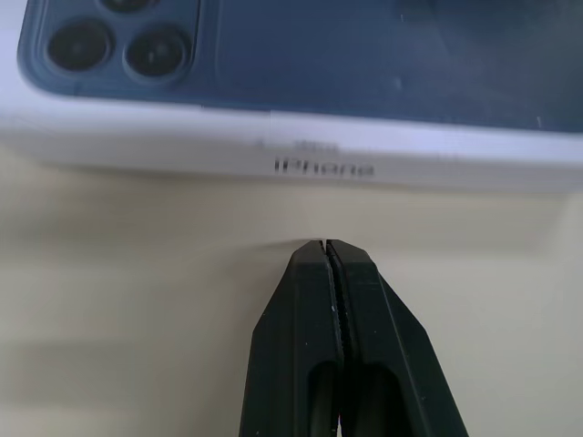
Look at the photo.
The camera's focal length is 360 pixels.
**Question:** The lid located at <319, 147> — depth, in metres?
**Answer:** About 0.081 metres from the camera.

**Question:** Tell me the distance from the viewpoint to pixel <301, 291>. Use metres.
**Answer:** Roughly 0.070 metres.

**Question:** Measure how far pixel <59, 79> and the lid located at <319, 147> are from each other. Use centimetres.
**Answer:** Around 6.0 centimetres.

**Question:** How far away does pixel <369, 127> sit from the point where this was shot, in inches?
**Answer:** Roughly 3.3 inches.

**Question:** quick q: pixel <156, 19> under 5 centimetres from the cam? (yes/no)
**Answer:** no

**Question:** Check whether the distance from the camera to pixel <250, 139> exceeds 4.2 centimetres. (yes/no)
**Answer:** yes

